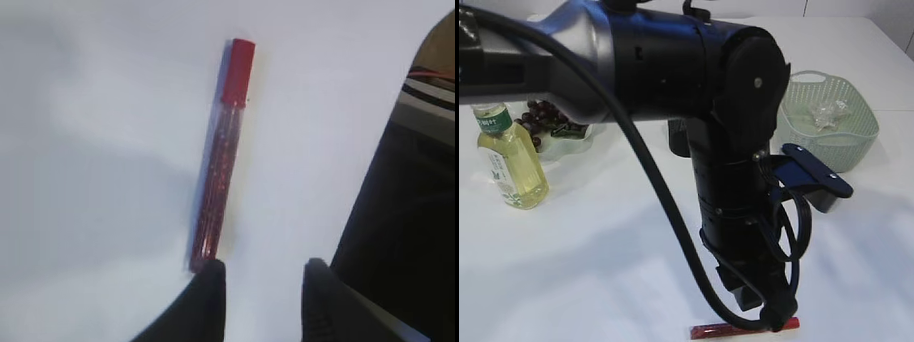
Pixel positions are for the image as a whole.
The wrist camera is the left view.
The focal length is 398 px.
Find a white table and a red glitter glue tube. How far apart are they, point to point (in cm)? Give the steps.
White table: pixel (96, 122), depth ≈ 20.2 cm
Red glitter glue tube: pixel (220, 155), depth ≈ 20.5 cm
Gap in the image plane ≈ 6.4 cm
Depth gap = 20.5 − 20.2 = 0.3 cm
Total distance = √(gap in the image plane² + depth gap²) = √(6.4² + 0.3²) = 6.4 cm
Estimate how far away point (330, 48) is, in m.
0.212
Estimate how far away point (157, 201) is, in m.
0.217
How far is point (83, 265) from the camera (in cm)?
21.9
